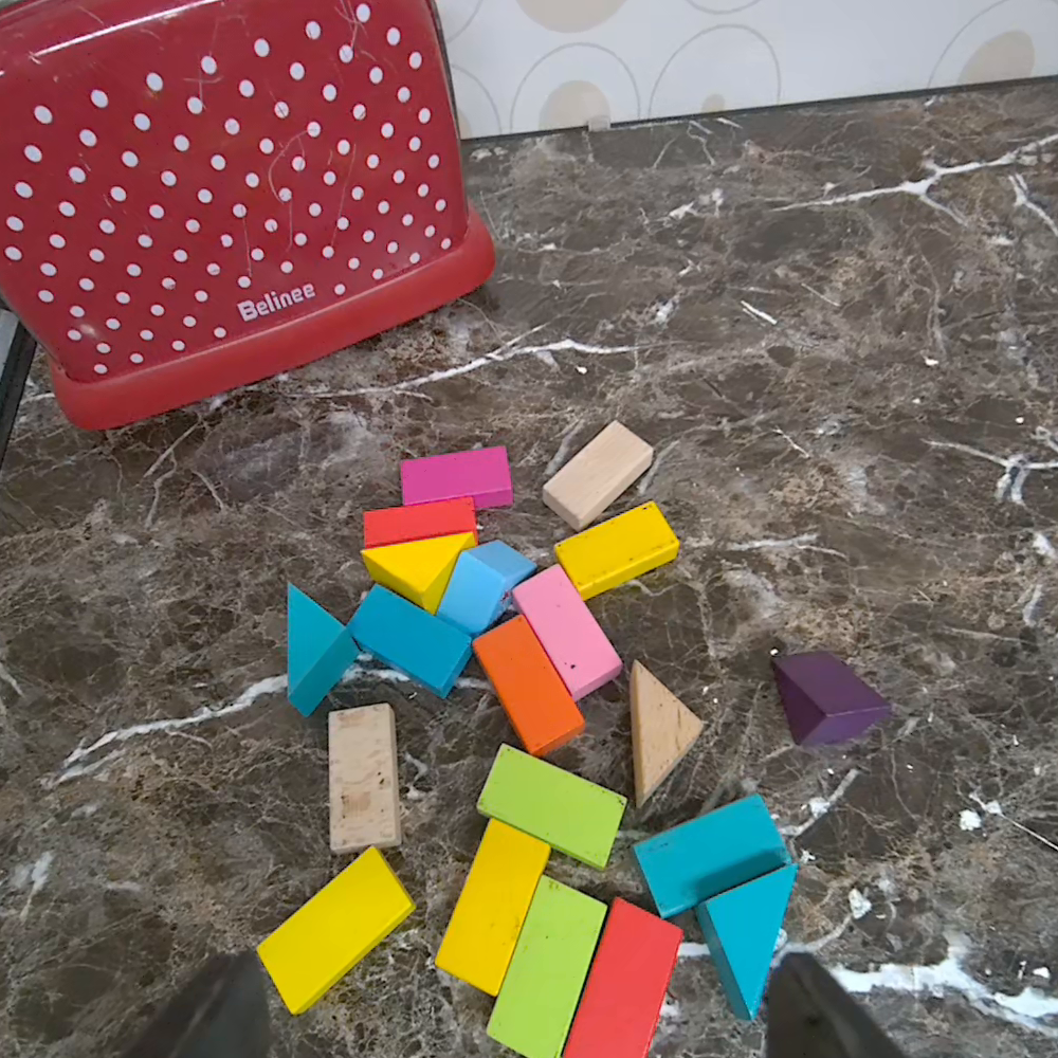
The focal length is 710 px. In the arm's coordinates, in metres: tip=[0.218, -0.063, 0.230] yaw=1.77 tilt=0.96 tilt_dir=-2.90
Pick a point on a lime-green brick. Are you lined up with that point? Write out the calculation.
Lime-green brick: at (561, 927)
Where the gripper would land if lowered vertically: (533, 994)
Gap right in the picture ≈ 0.012 m
Gap up in the picture ≈ 0.023 m
Picture right, in the arm's axes = (cos(yaw), sin(yaw)) = (cos(1.77), sin(1.77)) = (-0.198, 0.980)
Picture up, in the arm's axes = (-sin(yaw), cos(yaw)) = (-0.980, -0.198)
Move = gap right × picture right + gap up × picture up = 0.012 × (-0.198, 0.980) + 0.023 × (-0.980, -0.198) = (-0.025, 0.007) m
Goal = tip + move = (0.218, -0.063) + (-0.025, 0.007) = (0.193, -0.056) m
Length of the move = √((-0.025)² + 0.007²) = 0.026 m
Lined up (within 0.02 m)? 0.026 ≥ 0.02, so no
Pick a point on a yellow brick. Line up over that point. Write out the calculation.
Yellow brick: at (363, 905)
Where the gripper would land if lowered vertically: (533, 994)
Gap right in the picture ≈ -0.071 m
Gap up in the picture ≈ 0.032 m
Picture right, in the arm's axes = (cos(yaw), sin(yaw)) = (cos(1.77), sin(1.77)) = (-0.198, 0.980)
Picture up, in the arm's axes = (-sin(yaw), cos(yaw)) = (-0.980, -0.198)
Move = gap right × picture right + gap up × picture up = -0.071 × (-0.198, 0.980) + 0.032 × (-0.980, -0.198) = (-0.017, -0.076) m
Goal = tip + move = (0.218, -0.063) + (-0.017, -0.076) = (0.201, -0.139) m
Length of the move = √((-0.017)² + (-0.076)²) = 0.078 m
Lined up to begin with (within 0.02 m)? 0.078 ≥ 0.02, so no
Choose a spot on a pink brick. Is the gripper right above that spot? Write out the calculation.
Pink brick: at (582, 654)
Where the gripper would land if lowered vertically: (533, 994)
Gap right in the picture ≈ 0.025 m
Gap up in the picture ≈ 0.136 m
Picture right, in the arm's axes = (cos(yaw), sin(yaw)) = (cos(1.77), sin(1.77)) = (-0.198, 0.980)
Picture up, in the arm's axes = (-sin(yaw), cos(yaw)) = (-0.980, -0.198)
Move = gap right × picture right + gap up × picture up = 0.025 × (-0.198, 0.980) + 0.136 × (-0.980, -0.198) = (-0.138, -0.002) m
Goal = tip + move = (0.218, -0.063) + (-0.138, -0.002) = (0.080, -0.065) m
Length of the move = √((-0.138)² + (-0.002)²) = 0.138 m
Lined up (within 0.02 m)? 0.138 ≥ 0.02, so no
